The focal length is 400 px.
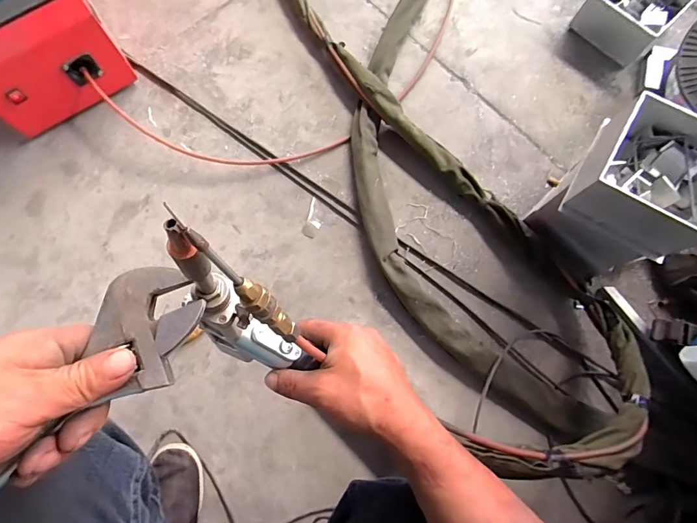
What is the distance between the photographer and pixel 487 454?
0.443 m

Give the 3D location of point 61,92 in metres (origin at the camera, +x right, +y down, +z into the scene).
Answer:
(-0.547, -0.322, 0.732)

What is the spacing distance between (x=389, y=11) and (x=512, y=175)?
17.96 inches

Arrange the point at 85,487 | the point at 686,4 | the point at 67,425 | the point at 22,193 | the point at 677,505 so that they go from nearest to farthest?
1. the point at 67,425
2. the point at 85,487
3. the point at 677,505
4. the point at 22,193
5. the point at 686,4

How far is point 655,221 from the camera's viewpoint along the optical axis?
0.528 metres

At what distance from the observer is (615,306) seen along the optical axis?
71.0 centimetres

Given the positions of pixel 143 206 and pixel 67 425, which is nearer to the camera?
pixel 67 425

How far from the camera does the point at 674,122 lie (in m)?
0.578

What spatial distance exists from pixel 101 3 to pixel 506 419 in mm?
1188

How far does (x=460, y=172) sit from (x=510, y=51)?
1.065ft

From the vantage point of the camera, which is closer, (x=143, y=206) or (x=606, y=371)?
(x=606, y=371)

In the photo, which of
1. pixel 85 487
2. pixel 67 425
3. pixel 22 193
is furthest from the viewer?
pixel 22 193

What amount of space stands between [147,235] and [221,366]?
293mm

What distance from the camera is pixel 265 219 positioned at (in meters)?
0.756

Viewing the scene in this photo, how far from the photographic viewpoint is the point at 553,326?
0.706 metres

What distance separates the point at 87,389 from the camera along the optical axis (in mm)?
221

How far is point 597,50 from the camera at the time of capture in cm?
87.5

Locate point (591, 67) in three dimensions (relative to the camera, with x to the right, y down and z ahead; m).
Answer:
(0.511, -0.409, 0.864)

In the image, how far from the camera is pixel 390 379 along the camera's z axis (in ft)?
1.058

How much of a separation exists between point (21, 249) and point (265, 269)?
469mm

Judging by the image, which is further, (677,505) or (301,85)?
(301,85)

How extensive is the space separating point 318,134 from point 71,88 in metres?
0.481

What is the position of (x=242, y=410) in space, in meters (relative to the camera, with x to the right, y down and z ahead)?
(-0.182, 0.253, 0.669)
